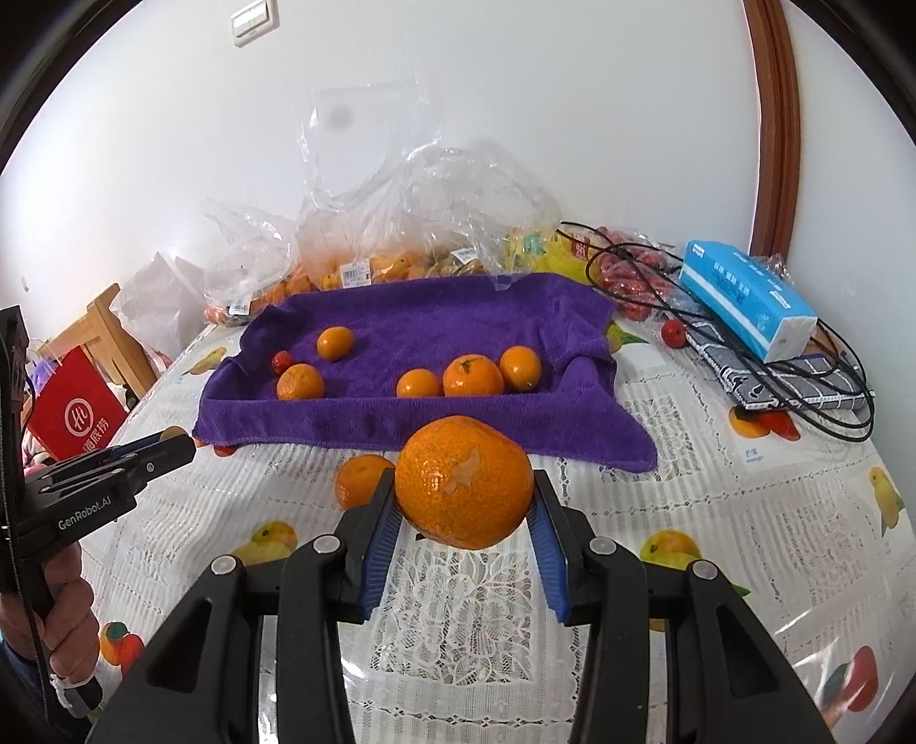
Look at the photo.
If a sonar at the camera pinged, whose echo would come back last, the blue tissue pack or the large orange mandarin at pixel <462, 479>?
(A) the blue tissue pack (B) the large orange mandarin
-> (A)
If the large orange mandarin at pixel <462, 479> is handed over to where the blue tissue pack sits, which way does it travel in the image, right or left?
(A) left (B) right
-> (B)
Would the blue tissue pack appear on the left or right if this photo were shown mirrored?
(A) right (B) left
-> (B)
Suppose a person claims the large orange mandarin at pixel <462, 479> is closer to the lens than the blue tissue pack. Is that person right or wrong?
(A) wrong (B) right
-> (B)
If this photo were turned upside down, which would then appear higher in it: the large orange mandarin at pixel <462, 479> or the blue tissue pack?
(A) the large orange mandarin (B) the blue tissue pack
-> (A)
